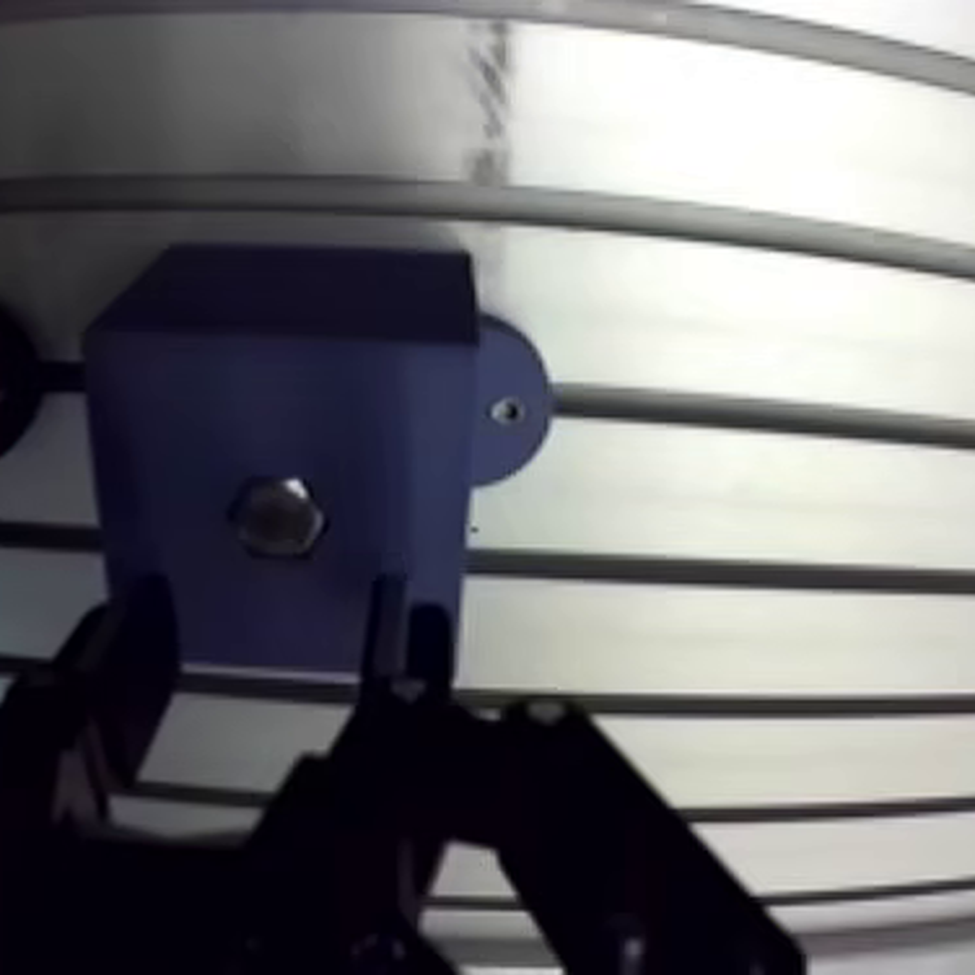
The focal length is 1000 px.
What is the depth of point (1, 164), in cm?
22.1
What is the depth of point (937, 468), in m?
0.26
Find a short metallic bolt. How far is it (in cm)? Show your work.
Location: (273, 512)
Endpoints: (232, 522), (322, 515)
Span in the image = sqrt((322 - 232)**2 + (522 - 515)**2) = 90 px
Real span ~ 1.8 cm
Depth = focal length * real span / span in the image = 1000 * 1.8 / 90 = 20.0 cm
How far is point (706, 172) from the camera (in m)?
0.23
